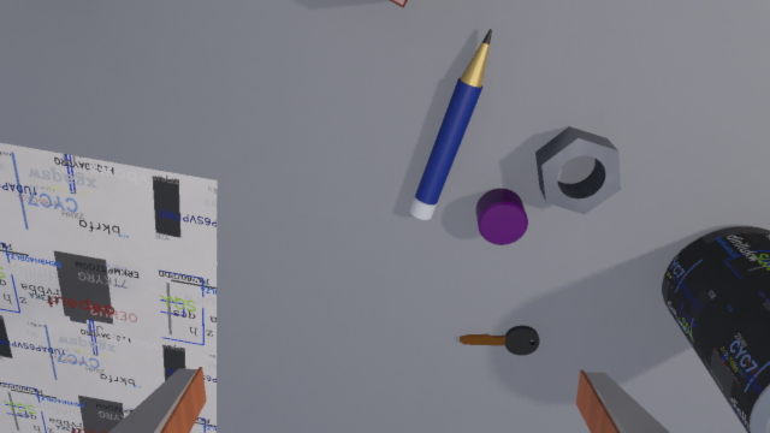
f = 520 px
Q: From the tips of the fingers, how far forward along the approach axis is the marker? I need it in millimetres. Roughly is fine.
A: 148 mm
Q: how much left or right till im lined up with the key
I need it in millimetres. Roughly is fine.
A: 80 mm to the right
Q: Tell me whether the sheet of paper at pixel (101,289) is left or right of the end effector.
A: left
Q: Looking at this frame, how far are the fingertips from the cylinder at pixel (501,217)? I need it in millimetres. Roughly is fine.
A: 158 mm
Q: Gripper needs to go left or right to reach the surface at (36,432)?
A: left
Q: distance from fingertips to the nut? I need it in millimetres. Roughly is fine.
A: 186 mm
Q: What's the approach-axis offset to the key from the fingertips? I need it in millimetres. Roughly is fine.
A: 177 mm
